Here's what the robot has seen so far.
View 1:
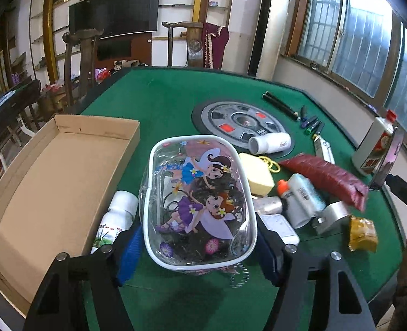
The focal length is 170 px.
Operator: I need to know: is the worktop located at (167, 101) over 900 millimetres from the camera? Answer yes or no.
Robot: no
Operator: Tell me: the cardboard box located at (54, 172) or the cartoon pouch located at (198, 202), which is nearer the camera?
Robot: the cartoon pouch
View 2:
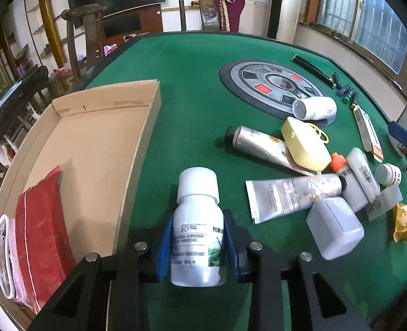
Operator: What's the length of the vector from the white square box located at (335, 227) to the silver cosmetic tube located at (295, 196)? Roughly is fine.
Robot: approx. 47 millimetres
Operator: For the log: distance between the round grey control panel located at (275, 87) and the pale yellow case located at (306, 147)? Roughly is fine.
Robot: approx. 166 millimetres
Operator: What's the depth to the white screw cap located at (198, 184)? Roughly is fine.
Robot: approx. 111 millimetres
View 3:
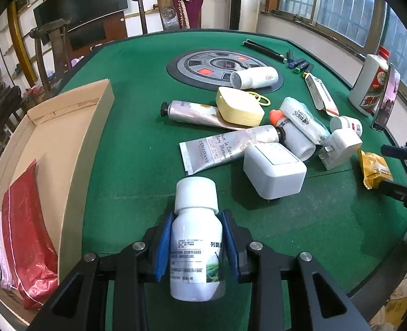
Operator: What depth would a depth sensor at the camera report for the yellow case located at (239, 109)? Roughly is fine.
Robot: approx. 158 millimetres
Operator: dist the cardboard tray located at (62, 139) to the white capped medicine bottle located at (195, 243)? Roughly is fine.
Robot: approx. 225 millimetres
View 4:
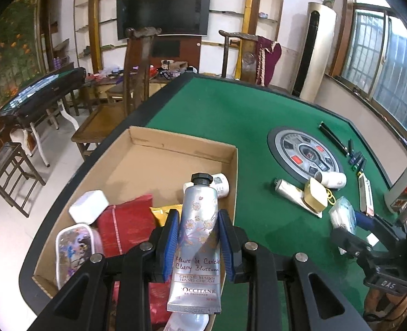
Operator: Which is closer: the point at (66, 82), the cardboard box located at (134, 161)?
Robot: the cardboard box located at (134, 161)
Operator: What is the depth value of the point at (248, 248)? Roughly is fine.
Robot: approx. 74 millimetres
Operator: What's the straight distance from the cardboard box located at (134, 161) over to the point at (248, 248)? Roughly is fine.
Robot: approx. 257 millimetres
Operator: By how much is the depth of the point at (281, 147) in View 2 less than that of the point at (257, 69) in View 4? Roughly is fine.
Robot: 927 millimetres
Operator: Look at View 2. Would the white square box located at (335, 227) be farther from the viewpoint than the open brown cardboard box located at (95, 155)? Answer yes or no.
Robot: no
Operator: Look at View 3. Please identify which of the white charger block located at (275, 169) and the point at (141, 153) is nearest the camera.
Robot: the white charger block located at (275, 169)
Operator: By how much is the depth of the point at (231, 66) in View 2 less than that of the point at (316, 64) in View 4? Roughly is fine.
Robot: 1045 millimetres
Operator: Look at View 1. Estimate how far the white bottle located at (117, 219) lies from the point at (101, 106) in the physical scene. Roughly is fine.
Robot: approx. 339 millimetres
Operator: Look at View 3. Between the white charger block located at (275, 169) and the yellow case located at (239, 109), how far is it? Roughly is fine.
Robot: approx. 79 millimetres
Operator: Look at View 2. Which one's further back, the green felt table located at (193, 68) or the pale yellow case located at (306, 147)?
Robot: the green felt table
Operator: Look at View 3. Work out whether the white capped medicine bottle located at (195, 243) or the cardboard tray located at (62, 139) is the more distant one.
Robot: the cardboard tray
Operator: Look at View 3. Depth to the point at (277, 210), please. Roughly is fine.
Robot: approx. 132 millimetres
